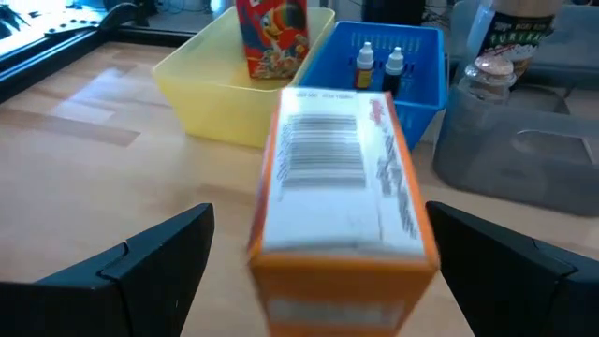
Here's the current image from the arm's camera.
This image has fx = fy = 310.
With the gripper camera fixed, should the blue tray @ x=415, y=118 be shifted right or left to centre it horizontally? Format: JSON
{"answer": "left"}
Suppose the yellow tray @ x=223, y=102 doesn't move. Would the gripper need to move left to come in line with it? Format: JSON
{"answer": true}
Does the orange box @ x=343, y=262 need to move down or up in the image so that it reaches the blue tray @ x=415, y=118? Format: JSON
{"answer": "up"}
Tell me whether the orange box @ x=343, y=262 has to head closer to the camera or farther from the camera to reach the yellow tray @ x=223, y=102. Format: JSON
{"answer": "farther"}
In the wrist camera image, does the yellow tray @ x=223, y=102 need to be moved right or left to be at the orange box @ x=343, y=262? Format: JSON
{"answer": "right"}
Which is it for the orange box @ x=343, y=262 to reach the blue tray @ x=415, y=118: farther from the camera, or closer to it? Format: JSON
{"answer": "farther"}
